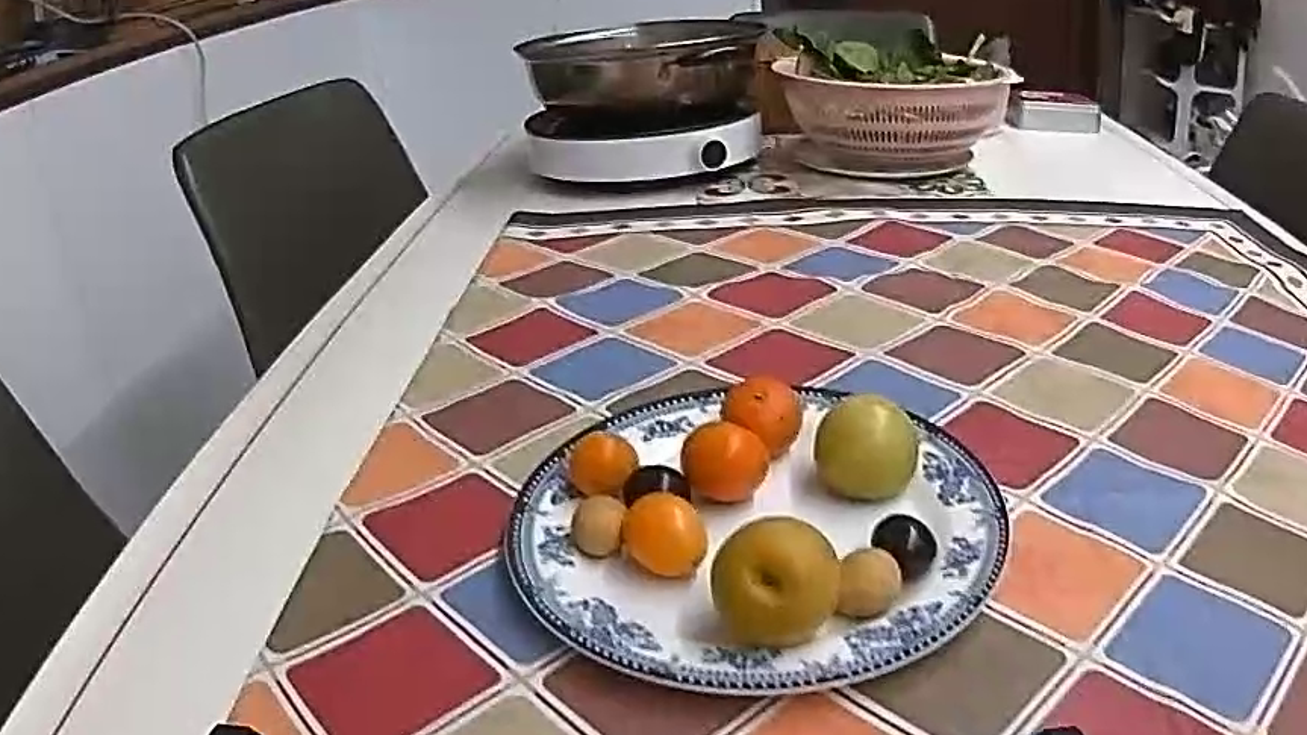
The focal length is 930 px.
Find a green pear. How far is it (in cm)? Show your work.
Position in the image: (865, 444)
Edges: (866, 394), (866, 500)
Span in pixels = 500 - 394 = 106 px
Real span ≈ 4.8 cm
Depth = focal length · real span / span in pixels = 930 · 4.8 / 106 = 42.1 cm
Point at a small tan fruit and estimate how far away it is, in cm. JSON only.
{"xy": [600, 528], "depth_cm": 39.5}
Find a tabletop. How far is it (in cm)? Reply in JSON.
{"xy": [173, 646], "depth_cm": 37.7}
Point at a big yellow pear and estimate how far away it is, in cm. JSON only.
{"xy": [774, 581], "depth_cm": 32.6}
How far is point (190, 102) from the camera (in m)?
1.216
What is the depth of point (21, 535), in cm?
69.9
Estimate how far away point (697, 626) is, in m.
0.358
